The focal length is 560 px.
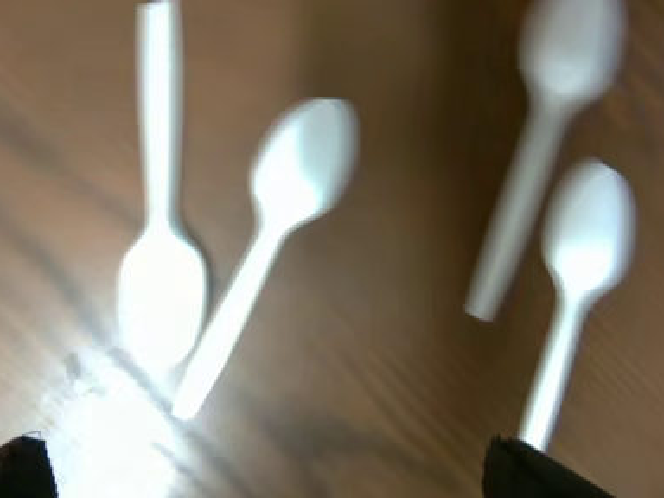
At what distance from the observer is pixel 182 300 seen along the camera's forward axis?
26.5 cm

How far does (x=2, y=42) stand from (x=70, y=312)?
130 mm

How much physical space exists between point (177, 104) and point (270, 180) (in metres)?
0.056

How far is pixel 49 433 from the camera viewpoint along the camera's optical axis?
0.263 m

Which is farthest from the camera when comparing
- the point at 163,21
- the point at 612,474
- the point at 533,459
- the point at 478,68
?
the point at 612,474

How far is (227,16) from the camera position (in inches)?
10.23

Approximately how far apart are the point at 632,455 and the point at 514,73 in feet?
0.662

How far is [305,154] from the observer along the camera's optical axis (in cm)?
26.9

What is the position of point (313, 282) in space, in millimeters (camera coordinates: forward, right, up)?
(275, -10, -17)

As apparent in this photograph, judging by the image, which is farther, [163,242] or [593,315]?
[593,315]

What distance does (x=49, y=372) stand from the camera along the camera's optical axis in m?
0.261

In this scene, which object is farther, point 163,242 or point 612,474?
point 612,474

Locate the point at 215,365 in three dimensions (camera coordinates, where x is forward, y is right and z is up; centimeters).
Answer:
(27.1, -5.8, -5.8)

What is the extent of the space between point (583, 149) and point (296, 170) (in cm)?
13.8

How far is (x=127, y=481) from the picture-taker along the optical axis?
0.886 feet

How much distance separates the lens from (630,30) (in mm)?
285

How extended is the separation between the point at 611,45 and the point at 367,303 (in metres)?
0.167

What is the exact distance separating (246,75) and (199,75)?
0.022 m

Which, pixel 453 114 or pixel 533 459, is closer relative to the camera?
pixel 533 459

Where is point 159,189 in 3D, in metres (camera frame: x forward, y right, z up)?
(0.261, -0.082, 0.028)

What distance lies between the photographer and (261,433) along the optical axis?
0.277 metres

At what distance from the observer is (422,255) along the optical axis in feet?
0.920

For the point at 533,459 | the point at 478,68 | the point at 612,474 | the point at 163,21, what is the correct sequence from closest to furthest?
the point at 533,459 → the point at 163,21 → the point at 478,68 → the point at 612,474
